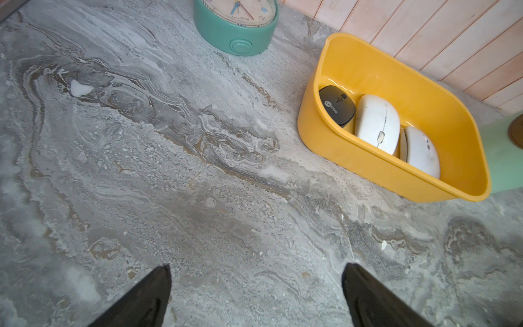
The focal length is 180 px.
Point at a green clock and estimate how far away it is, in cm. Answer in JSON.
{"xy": [235, 24], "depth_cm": 23.3}
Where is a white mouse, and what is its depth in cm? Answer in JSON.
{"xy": [378, 127], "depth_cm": 24.3}
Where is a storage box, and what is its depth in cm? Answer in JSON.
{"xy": [355, 67], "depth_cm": 26.8}
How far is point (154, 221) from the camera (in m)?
0.17
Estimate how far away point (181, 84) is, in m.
0.23
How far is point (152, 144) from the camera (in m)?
0.19
